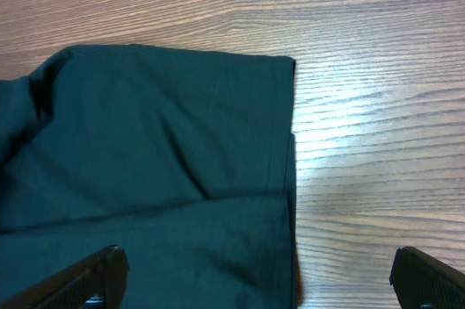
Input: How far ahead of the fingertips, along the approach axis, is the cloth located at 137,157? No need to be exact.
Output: roughly 0.24 meters
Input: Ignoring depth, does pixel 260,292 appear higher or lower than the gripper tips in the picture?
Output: lower
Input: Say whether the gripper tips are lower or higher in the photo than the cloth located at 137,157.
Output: lower
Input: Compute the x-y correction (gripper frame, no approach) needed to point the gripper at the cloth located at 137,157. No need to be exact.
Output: left: 0.15 meters and down: 0.07 meters
